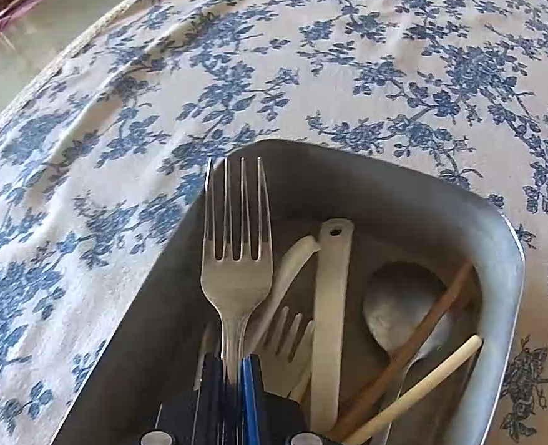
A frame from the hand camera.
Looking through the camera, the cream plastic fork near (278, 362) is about 0.14 meters away.
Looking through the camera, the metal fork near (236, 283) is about 0.14 meters away.
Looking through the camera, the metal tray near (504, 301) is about 0.12 meters away.
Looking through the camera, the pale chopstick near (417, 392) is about 0.12 meters away.
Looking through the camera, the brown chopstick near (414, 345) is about 0.14 meters away.
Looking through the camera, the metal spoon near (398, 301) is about 0.16 meters away.
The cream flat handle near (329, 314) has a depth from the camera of 0.14 meters.
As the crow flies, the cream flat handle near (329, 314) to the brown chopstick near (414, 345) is 0.04 meters.
